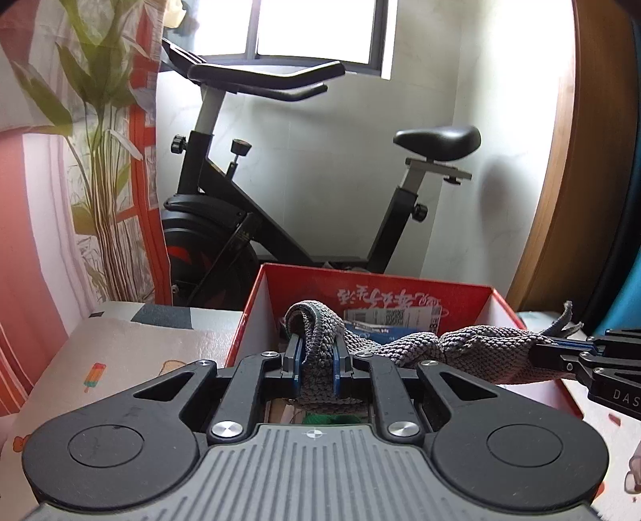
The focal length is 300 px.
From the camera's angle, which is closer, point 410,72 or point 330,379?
point 330,379

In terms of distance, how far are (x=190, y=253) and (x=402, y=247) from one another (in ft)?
2.649

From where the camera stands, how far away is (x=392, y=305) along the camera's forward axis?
36.2 cm

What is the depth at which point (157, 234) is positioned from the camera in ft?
2.097

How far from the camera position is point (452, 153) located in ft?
2.184

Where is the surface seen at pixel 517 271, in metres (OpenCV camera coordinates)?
(0.490, 0.006, 0.607)

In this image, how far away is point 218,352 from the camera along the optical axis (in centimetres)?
38.2

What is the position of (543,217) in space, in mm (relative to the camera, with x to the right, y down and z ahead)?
(504, -115, 516)

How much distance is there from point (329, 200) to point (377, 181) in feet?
0.622

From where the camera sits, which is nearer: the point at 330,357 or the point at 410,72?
the point at 330,357

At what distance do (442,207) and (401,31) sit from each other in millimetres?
697

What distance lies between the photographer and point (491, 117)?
698 millimetres

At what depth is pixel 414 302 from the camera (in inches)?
14.17

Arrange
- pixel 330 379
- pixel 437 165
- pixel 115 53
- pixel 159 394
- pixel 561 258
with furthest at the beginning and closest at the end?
pixel 437 165, pixel 561 258, pixel 115 53, pixel 330 379, pixel 159 394

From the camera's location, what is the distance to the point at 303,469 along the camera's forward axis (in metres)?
0.046

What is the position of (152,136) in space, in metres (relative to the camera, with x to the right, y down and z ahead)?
(-0.365, -0.297, 0.551)

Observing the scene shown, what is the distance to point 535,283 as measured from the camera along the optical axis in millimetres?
559

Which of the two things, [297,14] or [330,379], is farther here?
[297,14]

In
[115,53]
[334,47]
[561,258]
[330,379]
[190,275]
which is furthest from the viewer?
[334,47]

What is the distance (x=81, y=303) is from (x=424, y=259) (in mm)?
1189

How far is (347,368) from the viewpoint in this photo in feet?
0.328

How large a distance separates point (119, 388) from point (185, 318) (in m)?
0.165

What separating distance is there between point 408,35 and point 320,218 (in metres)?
0.786
